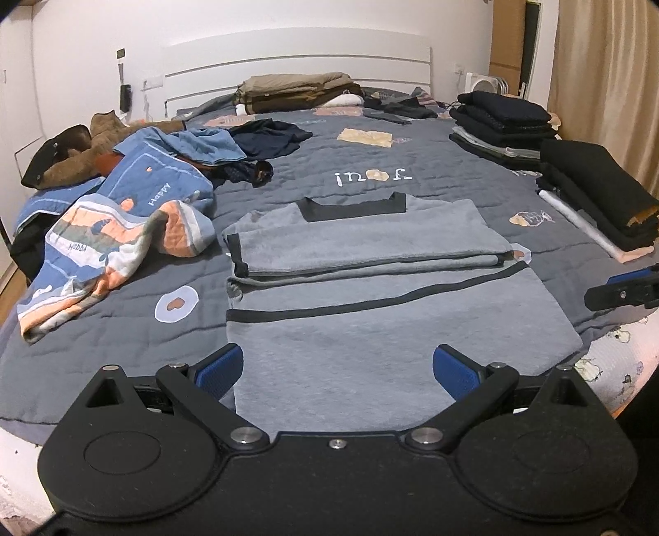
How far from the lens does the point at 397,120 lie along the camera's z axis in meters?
1.263

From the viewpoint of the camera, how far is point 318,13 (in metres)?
1.410

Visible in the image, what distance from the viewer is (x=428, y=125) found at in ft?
4.044

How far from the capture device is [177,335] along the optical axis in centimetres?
34.3

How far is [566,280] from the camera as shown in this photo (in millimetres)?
435

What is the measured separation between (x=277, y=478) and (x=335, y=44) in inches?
81.59

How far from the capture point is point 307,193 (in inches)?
25.70

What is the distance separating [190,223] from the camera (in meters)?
0.445

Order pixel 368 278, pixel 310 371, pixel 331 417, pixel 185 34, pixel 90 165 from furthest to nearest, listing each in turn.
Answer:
pixel 185 34 → pixel 90 165 → pixel 368 278 → pixel 310 371 → pixel 331 417

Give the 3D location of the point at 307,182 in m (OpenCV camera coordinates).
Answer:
(-0.072, -0.209, 0.700)

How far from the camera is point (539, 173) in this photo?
2.797ft

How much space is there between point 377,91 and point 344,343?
188.3 centimetres

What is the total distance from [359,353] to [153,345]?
0.253 metres

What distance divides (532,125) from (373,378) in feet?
3.159

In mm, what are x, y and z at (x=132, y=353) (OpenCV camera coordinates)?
(-257, 101, 315)

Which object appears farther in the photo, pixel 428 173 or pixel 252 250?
pixel 428 173

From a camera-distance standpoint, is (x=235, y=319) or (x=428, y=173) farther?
(x=428, y=173)

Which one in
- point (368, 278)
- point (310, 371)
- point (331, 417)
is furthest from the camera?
point (368, 278)

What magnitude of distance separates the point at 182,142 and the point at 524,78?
7.196 feet

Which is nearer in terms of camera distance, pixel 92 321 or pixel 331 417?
pixel 331 417

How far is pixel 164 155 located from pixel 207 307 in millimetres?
480

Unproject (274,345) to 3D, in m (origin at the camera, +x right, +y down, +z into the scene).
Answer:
(-0.071, 0.081, 0.331)

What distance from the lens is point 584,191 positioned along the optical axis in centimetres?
55.7
